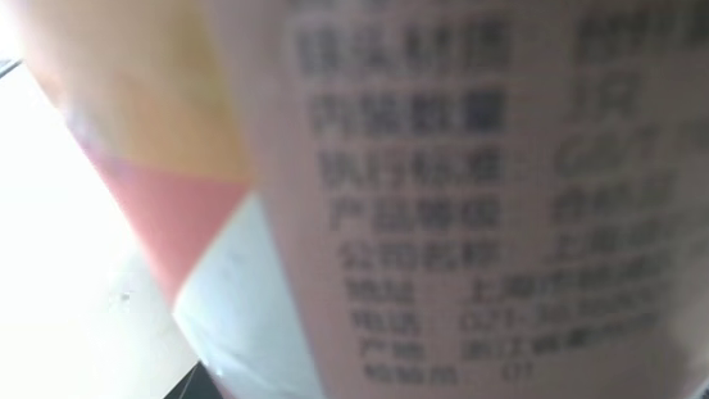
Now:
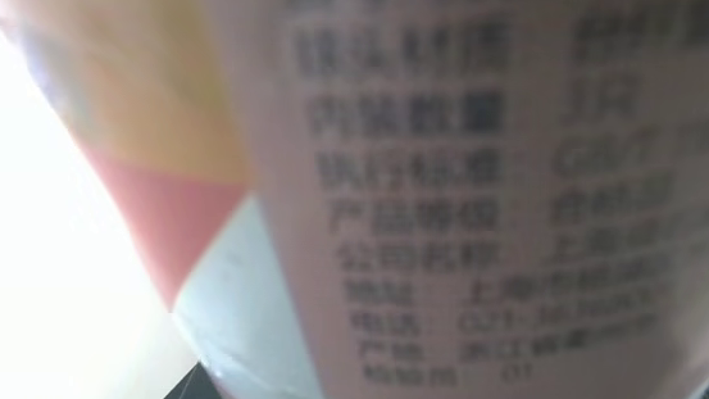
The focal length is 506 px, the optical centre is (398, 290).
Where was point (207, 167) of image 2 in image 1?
moved
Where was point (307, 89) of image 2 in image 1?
moved
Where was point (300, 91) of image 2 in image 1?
moved
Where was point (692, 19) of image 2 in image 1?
on the gripper
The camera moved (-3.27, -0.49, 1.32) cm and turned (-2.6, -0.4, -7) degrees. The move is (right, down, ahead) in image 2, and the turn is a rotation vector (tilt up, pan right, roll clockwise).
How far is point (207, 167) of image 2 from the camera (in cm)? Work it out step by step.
Match in image 1: it moved, so can't triangulate
Depth by eye ~ 4.1 cm
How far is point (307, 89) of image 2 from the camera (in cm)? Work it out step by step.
Match in image 1: it moved, so can't triangulate
Depth by eye ~ 3.5 cm
